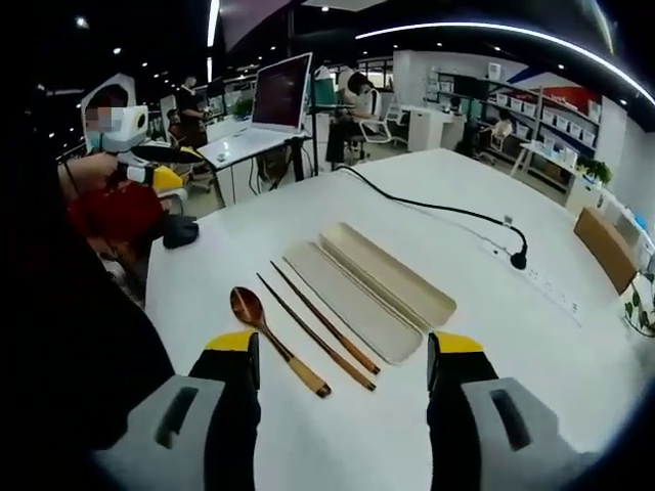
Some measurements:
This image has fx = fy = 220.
Query: Tell me how far into the scene the surface at x=167, y=147 sits, measured from the camera. Reply in plain English.
Result: 245 mm from the camera.
Query: Estimate the depth separation of the surface at x=459, y=78 relative to the surface at x=413, y=353. Reply in plain English.
Result: I'd say 2467 mm.
Query: how far between the surface at x=443, y=303 and the surface at x=230, y=342
Reply in plain English.
Result: My estimate is 240 mm.
Query: Find the distance between the surface at x=462, y=132 and the camera. Reply in plain English.
Result: Somewhere near 3302 mm.
